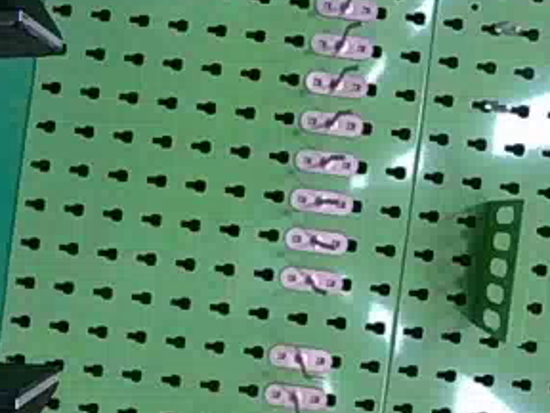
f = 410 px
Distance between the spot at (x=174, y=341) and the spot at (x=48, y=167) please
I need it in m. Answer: 0.342
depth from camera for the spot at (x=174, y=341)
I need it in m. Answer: 0.656
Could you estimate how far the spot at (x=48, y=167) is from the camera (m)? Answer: 0.639
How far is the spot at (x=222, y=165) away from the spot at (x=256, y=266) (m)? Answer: 0.166
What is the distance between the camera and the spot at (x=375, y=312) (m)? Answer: 0.647
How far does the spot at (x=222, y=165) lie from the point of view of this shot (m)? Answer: 0.639
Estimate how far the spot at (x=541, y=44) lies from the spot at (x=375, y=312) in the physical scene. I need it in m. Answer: 0.505
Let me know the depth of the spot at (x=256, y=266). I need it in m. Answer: 0.638
